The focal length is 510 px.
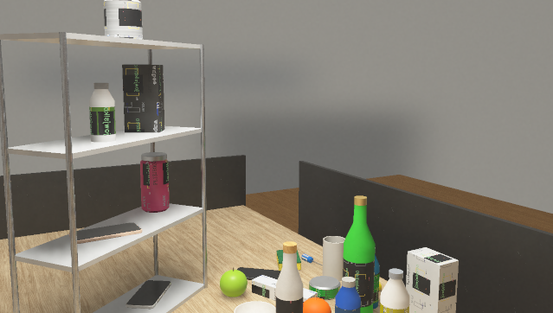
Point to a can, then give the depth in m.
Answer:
(324,287), 1.344 m

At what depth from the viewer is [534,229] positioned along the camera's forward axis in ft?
4.564

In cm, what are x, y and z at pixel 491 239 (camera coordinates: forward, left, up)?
(150.8, -63.9, -24.9)

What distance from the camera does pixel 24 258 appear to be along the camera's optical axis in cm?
102.1

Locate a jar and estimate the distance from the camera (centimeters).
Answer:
[123,15], 110.6 centimeters

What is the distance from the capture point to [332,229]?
222.1 centimetres

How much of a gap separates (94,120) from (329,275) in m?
0.785

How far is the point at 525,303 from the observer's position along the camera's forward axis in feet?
4.680

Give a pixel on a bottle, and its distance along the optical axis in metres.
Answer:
(289, 302), 1.088 metres

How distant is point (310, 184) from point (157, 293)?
1.132m

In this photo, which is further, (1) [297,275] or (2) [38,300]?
(2) [38,300]

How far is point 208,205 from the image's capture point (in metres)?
2.196

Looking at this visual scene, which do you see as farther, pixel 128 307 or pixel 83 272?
pixel 83 272

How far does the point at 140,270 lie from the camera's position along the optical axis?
1547mm

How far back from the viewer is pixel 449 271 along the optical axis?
3.860ft

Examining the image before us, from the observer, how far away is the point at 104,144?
104.7 centimetres

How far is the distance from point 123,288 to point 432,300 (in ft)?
2.694

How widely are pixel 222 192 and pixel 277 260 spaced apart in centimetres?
68.3

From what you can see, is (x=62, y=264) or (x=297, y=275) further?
(x=297, y=275)

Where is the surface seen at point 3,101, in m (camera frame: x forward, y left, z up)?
(0.980, 0.524, 0.106)

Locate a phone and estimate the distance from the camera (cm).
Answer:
[149,294], 134.1 cm
